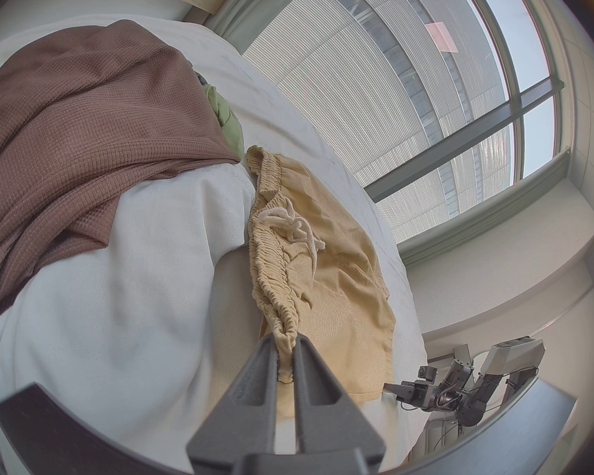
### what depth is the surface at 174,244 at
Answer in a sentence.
Relative to the camera, the surface at 174,244 sits at a depth of 101 millimetres.

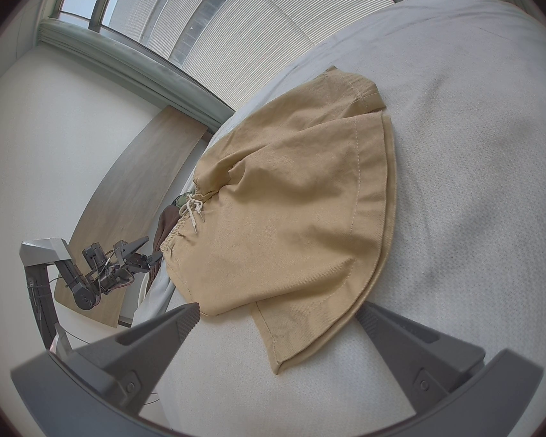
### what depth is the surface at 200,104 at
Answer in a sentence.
Relative to the camera, the surface at 200,104 sits at a depth of 1036 millimetres.

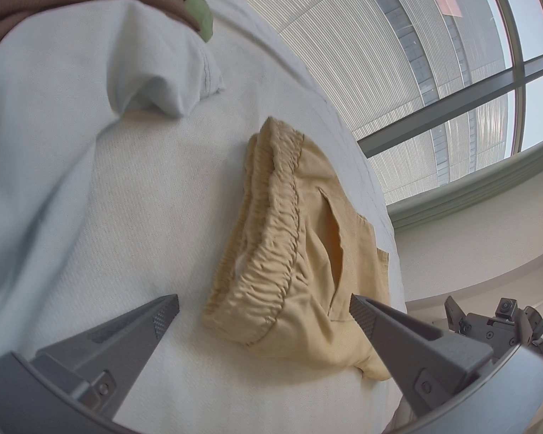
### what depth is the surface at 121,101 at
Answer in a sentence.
Relative to the camera, the surface at 121,101 sits at a depth of 64 millimetres.

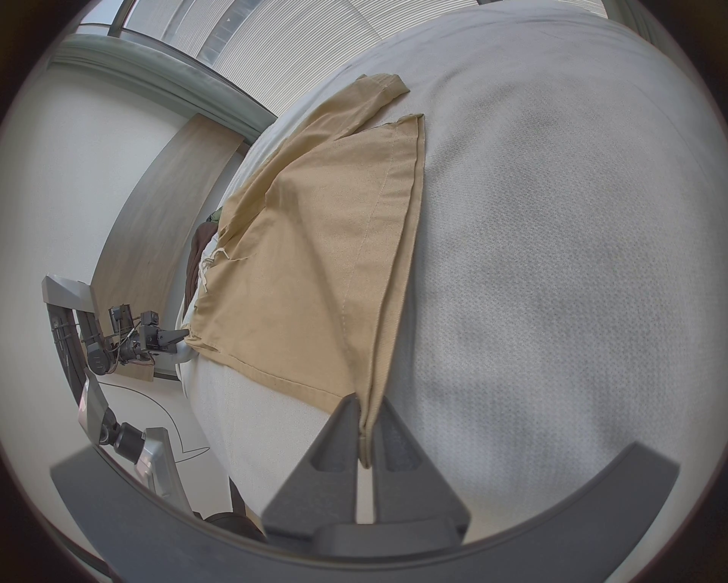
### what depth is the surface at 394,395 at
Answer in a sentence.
Relative to the camera, the surface at 394,395 sits at a depth of 89 millimetres.

